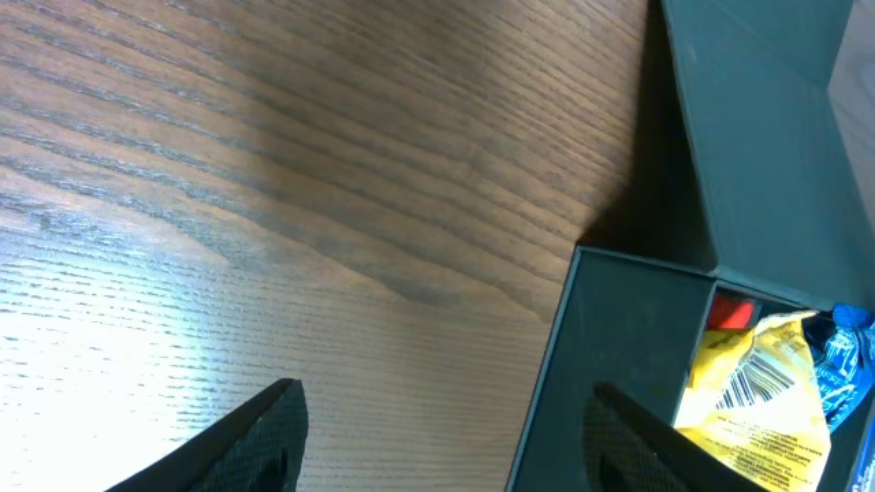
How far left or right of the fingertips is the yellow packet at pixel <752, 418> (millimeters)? 150 millimeters to the right, more or less.
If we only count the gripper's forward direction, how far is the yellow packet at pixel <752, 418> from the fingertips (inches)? 3.2 inches more.
